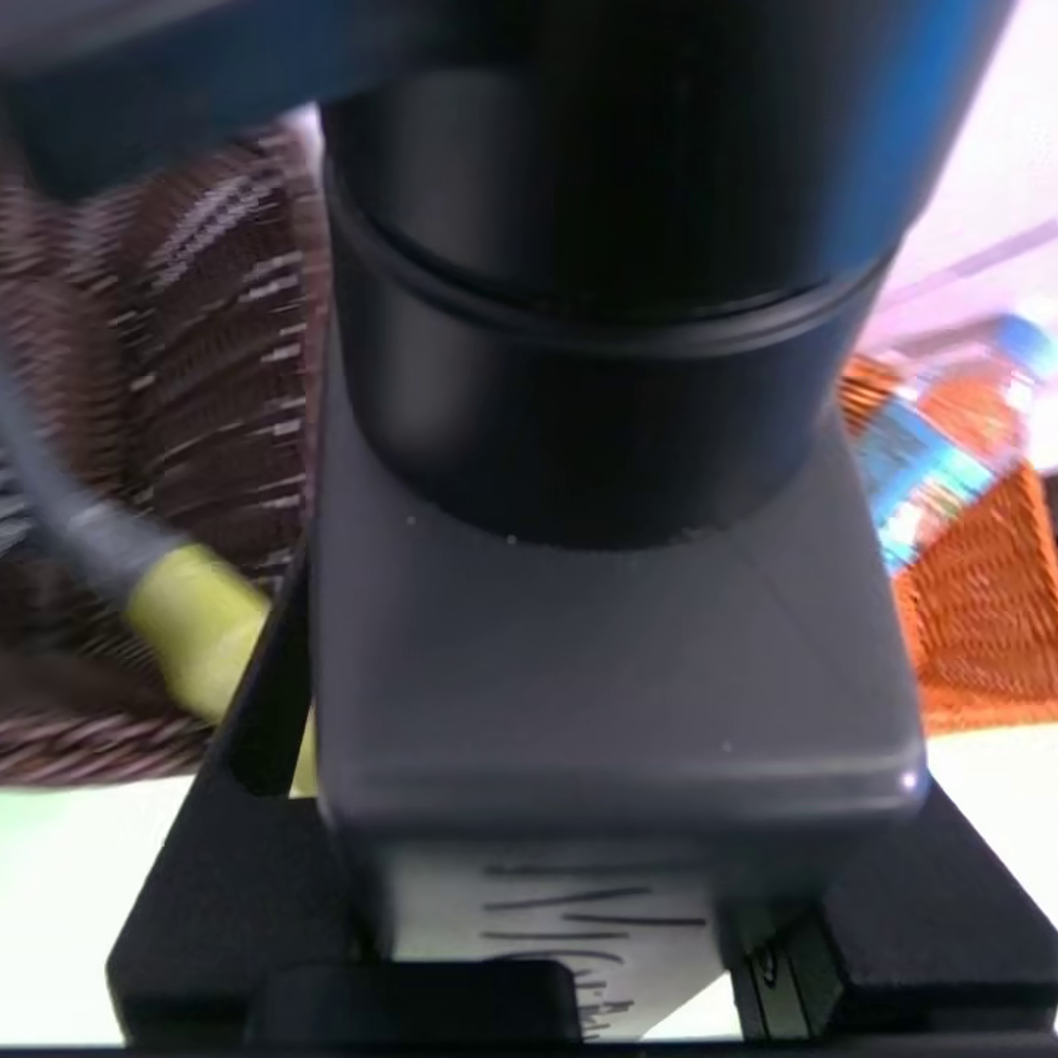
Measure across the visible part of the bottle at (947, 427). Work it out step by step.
Real span: about 9.0 cm
Edge pixels: (880, 354), (996, 481)
Span in pixels = sqrt((996 - 880)^2 + (481 - 354)^2) = 172 px
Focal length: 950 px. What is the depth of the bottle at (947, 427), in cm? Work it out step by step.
Depth = focal length * real span / span in pixels = 950 * 9.0 / 172 = 49.7 cm
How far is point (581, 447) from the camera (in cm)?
8.0
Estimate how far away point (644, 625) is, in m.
0.087
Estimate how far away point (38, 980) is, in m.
0.284
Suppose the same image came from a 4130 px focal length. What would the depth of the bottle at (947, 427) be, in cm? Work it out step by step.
Depth = focal length * real span / span in pixels = 4130 * 9.0 / 172 = 216.1 cm
